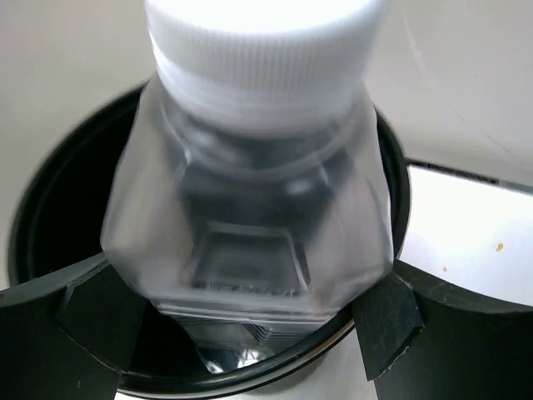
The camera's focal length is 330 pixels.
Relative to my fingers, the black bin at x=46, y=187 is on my left.
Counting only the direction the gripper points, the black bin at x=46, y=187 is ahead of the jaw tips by 0.06 m.
